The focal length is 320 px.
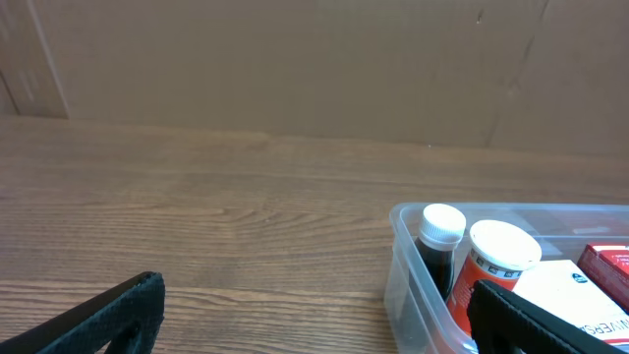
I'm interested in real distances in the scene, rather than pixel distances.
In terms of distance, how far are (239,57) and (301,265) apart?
1.241 feet

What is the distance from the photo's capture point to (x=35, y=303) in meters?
0.264

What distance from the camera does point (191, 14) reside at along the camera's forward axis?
1.647 feet

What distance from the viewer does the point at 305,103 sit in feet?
1.903

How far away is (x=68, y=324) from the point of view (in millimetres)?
63

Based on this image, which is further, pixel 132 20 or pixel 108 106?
pixel 108 106

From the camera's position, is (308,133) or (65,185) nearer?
(65,185)

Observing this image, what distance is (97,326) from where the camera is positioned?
0.068 m

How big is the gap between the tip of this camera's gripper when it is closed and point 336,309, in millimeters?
207

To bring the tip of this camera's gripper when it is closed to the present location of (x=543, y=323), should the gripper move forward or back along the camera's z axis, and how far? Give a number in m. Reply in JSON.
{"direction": "back", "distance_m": 0.028}

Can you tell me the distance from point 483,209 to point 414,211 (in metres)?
0.062

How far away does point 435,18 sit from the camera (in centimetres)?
51.0

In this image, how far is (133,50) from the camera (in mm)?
529

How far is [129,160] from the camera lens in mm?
481

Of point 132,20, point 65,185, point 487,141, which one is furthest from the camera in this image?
point 487,141

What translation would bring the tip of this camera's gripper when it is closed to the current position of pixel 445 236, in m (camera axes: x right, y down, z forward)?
(0.089, 0.006, 0.121)

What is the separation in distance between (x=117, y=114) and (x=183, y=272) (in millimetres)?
425

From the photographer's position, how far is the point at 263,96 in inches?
22.54

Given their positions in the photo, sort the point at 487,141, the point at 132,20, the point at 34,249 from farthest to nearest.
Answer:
1. the point at 487,141
2. the point at 132,20
3. the point at 34,249

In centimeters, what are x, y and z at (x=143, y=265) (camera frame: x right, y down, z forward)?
(-16.8, 8.5, 30.9)

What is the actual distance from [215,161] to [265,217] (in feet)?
0.539

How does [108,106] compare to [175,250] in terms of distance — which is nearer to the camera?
[175,250]

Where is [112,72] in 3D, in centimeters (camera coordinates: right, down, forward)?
(-35.2, -18.3, 54.7)

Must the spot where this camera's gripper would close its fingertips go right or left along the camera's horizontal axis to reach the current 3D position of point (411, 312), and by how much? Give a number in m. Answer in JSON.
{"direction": "right", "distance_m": 0.065}

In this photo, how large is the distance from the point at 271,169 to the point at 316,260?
0.198m

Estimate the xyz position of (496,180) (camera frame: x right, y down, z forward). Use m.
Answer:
(0.296, 0.004, 0.519)

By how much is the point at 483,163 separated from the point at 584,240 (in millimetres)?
294
